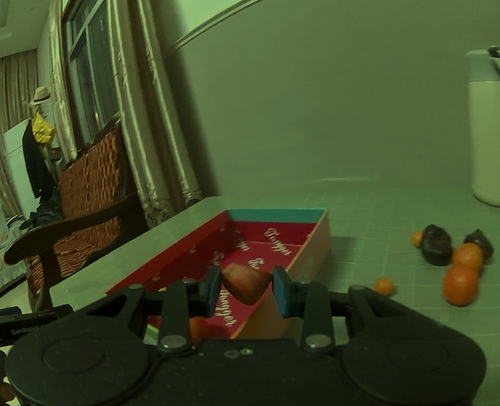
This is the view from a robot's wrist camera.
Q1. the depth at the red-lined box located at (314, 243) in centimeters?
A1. I'd estimate 25.3 centimetres.

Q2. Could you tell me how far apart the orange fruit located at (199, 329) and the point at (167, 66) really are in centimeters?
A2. Best guess: 85.4 centimetres.

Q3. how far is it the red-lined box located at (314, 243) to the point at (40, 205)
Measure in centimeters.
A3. Close to 237.5 centimetres.

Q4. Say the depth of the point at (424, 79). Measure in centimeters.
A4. 35.7 centimetres or so.

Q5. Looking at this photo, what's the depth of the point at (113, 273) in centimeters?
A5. I'd estimate 38.2 centimetres.

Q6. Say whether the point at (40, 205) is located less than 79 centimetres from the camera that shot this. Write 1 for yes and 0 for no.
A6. 0

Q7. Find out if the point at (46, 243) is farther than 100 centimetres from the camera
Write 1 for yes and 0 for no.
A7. 0

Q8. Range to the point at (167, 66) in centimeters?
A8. That's 74.4 centimetres.

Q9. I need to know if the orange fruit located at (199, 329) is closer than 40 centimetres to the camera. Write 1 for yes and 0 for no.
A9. 1

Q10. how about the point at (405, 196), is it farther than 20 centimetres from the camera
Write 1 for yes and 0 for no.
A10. 1

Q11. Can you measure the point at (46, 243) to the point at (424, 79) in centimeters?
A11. Approximately 105.2 centimetres.

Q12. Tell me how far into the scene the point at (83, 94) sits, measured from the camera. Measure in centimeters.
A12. I'd estimate 157.2 centimetres.

